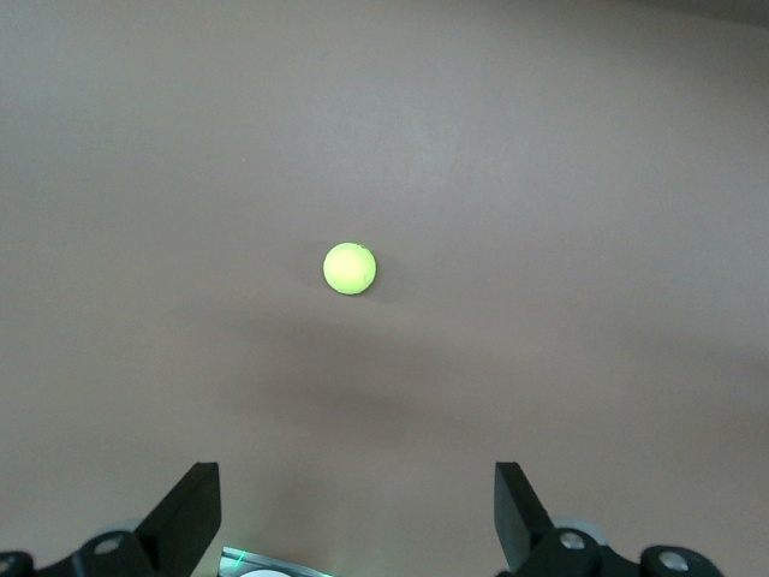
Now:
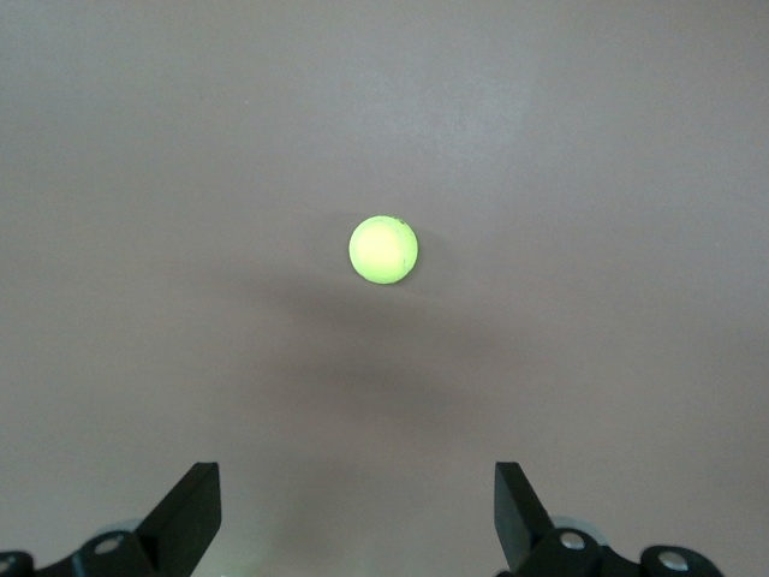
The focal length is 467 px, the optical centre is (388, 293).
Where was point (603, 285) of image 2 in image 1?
[520, 291]
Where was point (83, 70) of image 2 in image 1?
[116, 137]
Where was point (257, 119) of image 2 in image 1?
[251, 171]
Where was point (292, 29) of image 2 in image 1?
[277, 105]
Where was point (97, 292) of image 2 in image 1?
[122, 309]
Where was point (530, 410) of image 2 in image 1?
[470, 392]
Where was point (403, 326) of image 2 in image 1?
[367, 328]
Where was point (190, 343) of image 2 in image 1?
[197, 347]
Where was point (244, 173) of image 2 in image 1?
[241, 212]
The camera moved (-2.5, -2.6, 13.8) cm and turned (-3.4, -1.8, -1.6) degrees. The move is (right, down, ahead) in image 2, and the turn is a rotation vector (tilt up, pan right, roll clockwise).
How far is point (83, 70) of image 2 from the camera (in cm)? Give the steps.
Same point in image 1: (116, 137)
Lens distortion: small
Corrected for the turn = (116, 137) rotated by (3.4, 1.8, 1.6) degrees = (134, 101)
Shift in x = 134 - 83 = 51 px
Pixels from centre = 134 - 388 = -254 px
Depth = (focal length * move right - pixels from centre * move ahead) / shift = (467 * (-2.5) - (-254) * 13.8) / 51 = (-1167.5 - (-3505.2)) / 51 = 2337.7 / 51 = 45.8 cm
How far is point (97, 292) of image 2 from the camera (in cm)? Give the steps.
Same point in image 1: (122, 309)
Lens distortion: small
Corrected for the turn = (122, 309) rotated by (3.4, 1.8, 1.6) degrees = (141, 274)
Shift in x = 141 - 97 = 44 px
Pixels from centre = 141 - 388 = -247 px
Depth = (focal length * move right - pixels from centre * move ahead) / shift = (467 * (-2.5) - (-247) * 13.8) / 44 = (-1167.5 - (-3408.6)) / 44 = 2241.1 / 44 = 50.9 cm
